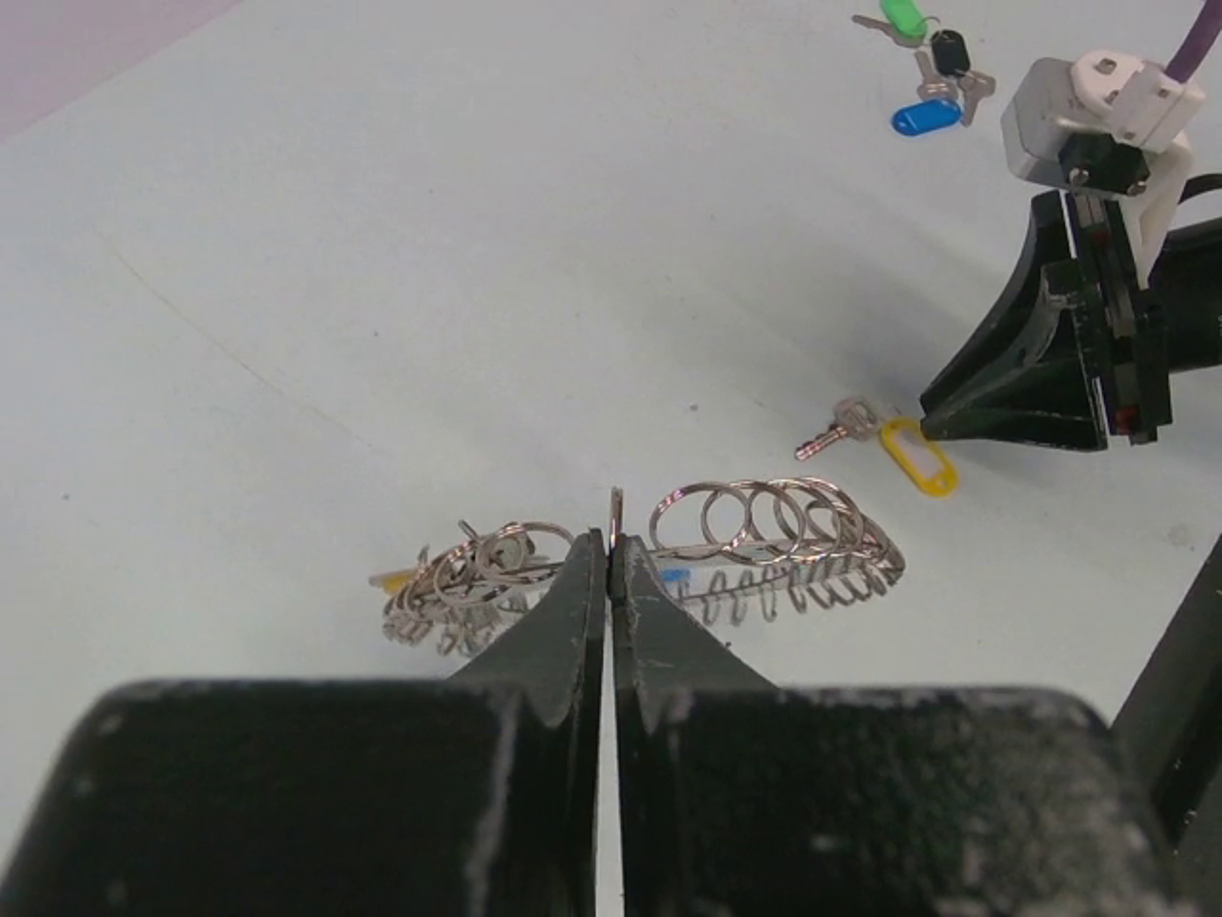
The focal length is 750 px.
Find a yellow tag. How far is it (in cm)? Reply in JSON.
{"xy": [923, 459], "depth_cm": 39.1}
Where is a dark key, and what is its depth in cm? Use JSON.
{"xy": [948, 46], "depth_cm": 52.2}
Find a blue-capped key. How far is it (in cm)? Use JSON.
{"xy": [930, 115], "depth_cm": 49.5}
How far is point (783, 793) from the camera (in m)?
0.032
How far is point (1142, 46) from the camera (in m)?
0.531
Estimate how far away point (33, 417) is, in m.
0.394
